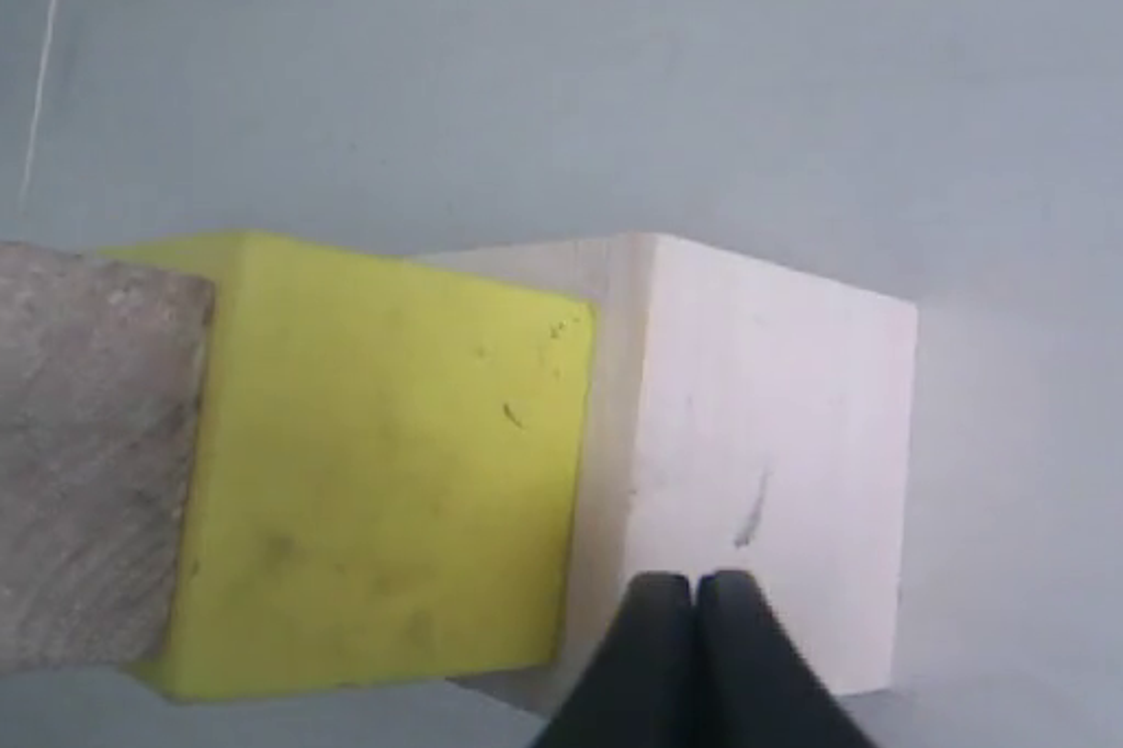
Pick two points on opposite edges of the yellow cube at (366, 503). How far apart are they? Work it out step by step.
Actual span ≈ 5.8 cm
Endpoints: (351, 252), (378, 681)
Span in the image = √((378 - 351)² + (681 - 252)²) = 430 px
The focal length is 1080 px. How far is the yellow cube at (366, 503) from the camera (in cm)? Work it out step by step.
Distance = focal length · actual span / span in the image = 1080 · 5.8 / 430 = 14.6 cm
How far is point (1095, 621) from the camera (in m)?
0.190
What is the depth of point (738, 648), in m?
0.096
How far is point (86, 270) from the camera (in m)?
0.127
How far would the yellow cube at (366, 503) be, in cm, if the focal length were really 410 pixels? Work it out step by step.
Distance = focal length · actual span / span in the image = 410 · 5.8 / 430 = 5.5 cm
